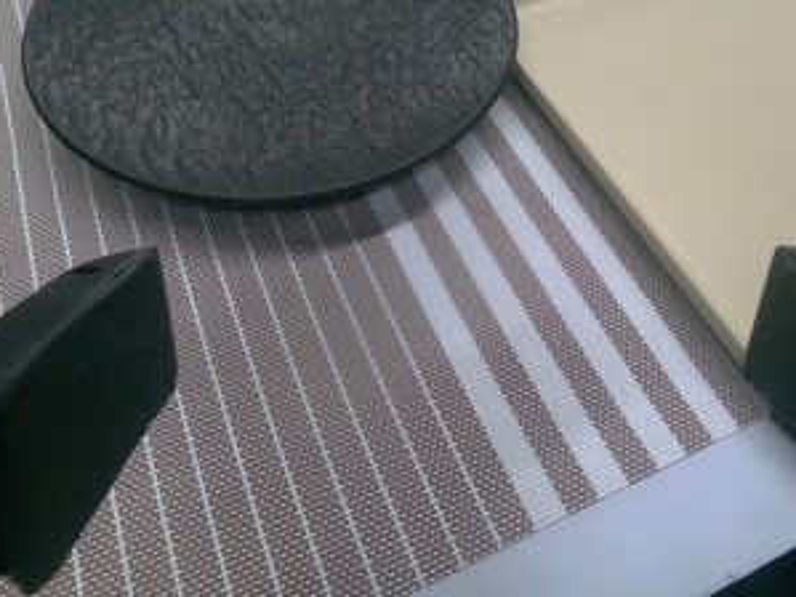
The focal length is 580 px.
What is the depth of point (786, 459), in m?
0.189
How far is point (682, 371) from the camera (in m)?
0.203
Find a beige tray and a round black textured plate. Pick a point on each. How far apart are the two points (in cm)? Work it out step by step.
Beige tray: at (773, 123), depth ≈ 26.0 cm
Round black textured plate: at (246, 99), depth ≈ 24.4 cm
Difference across the image ≈ 23.4 cm
Depth difference = 26.0 - 24.4 = 1.6 cm
Distance = √(difference across the image² + depth difference²) = √(23.4² + 1.6²) = 23.5 cm
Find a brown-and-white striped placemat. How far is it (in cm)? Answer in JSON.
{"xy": [456, 366], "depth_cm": 20.0}
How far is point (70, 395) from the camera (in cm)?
6.5
